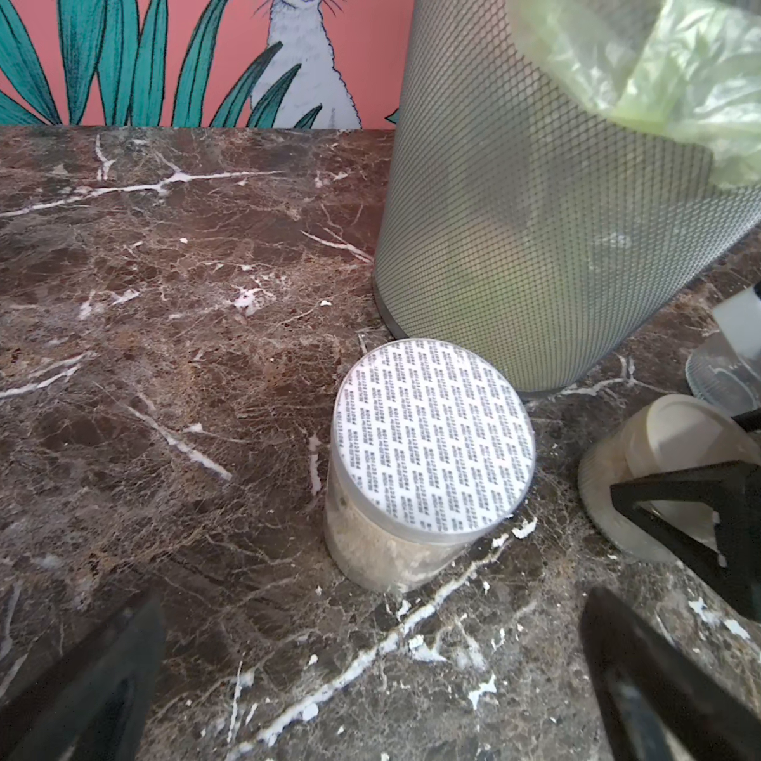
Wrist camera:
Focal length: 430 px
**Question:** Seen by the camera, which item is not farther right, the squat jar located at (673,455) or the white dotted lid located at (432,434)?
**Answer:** the white dotted lid

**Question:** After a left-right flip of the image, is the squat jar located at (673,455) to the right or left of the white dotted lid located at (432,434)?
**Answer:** left

